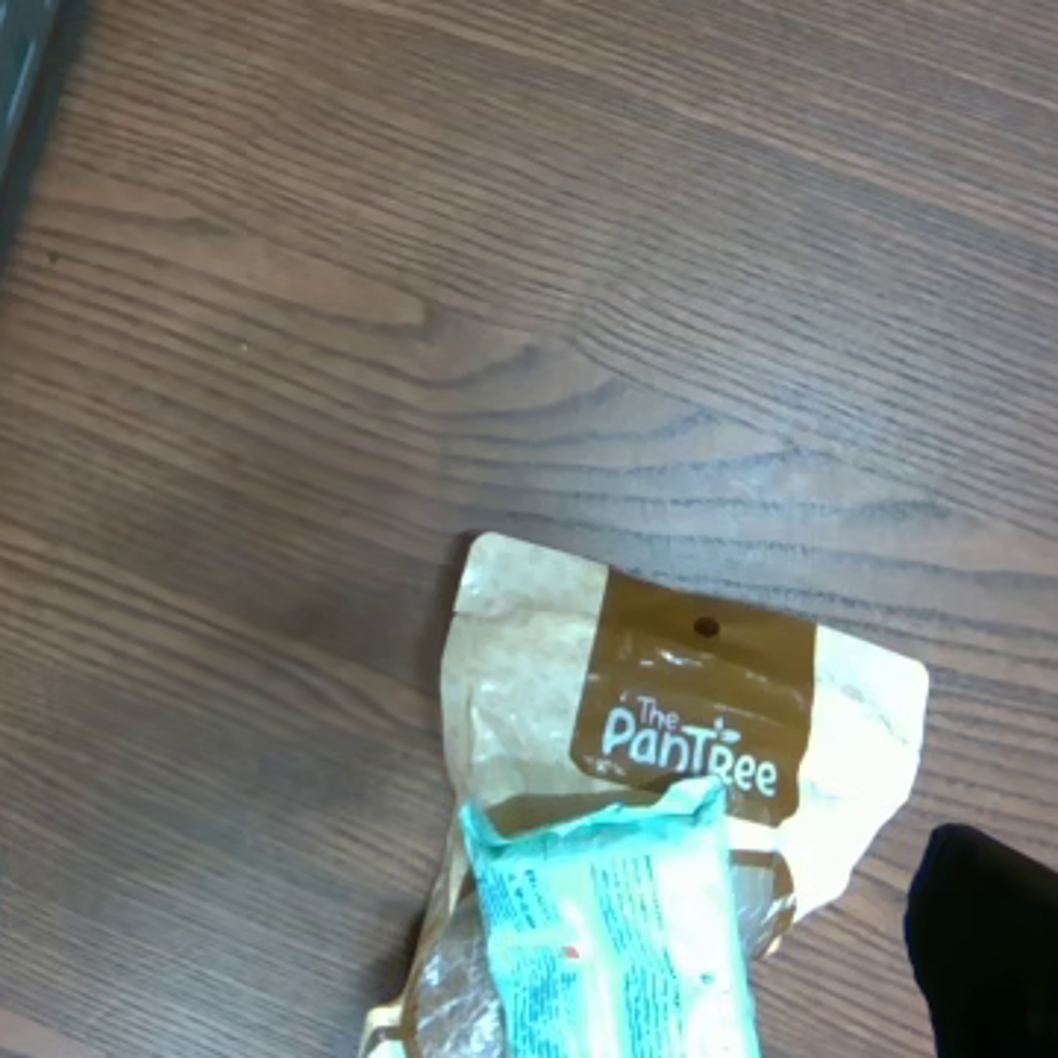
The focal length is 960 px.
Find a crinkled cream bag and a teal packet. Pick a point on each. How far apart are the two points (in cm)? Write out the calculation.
Crinkled cream bag: at (627, 686), depth ≈ 28.3 cm
Teal packet: at (606, 897), depth ≈ 26.6 cm
Gap in the image plane ≈ 5.7 cm
Depth gap = 28.3 − 26.6 = 1.7 cm
Total distance = √(gap in the image plane² + depth gap²) = √(5.7² + 1.7²) = 5.9 cm
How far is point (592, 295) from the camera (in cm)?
31.7
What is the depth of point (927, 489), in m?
0.314
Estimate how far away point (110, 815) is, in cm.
32.9
